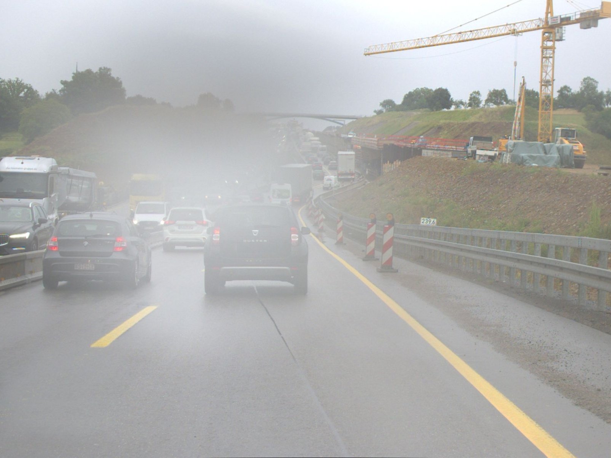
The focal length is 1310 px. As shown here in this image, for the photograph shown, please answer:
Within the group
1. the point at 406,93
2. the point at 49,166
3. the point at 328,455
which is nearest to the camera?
the point at 328,455

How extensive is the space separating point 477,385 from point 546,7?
3634 mm

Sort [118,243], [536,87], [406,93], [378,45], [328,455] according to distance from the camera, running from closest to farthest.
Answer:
1. [328,455]
2. [536,87]
3. [118,243]
4. [406,93]
5. [378,45]

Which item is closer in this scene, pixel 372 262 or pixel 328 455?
pixel 328 455

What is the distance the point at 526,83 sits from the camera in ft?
30.3

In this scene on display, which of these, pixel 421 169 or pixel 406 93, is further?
pixel 421 169

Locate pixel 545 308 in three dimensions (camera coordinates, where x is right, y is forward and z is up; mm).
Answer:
(1702, 9255, -559)

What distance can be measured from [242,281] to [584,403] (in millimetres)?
13144

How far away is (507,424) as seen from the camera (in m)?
9.22

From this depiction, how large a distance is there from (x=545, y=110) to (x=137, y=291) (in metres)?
15.1

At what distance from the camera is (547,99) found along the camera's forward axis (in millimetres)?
9248

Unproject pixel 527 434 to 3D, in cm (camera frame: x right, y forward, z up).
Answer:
(154, 908, -142)

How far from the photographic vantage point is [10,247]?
86.2 feet

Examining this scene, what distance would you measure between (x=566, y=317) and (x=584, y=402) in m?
0.60

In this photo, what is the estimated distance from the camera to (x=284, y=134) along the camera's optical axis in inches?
860

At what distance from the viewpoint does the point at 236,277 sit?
2199 centimetres

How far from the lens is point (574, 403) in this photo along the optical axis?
363 inches

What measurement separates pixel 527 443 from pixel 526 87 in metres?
2.49

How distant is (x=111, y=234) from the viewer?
23.3m

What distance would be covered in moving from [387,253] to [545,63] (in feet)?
104

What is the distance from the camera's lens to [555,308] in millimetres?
9215

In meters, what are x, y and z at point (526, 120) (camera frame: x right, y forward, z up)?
(1.56, 9.24, 0.76)

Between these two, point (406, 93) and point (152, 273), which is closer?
point (152, 273)
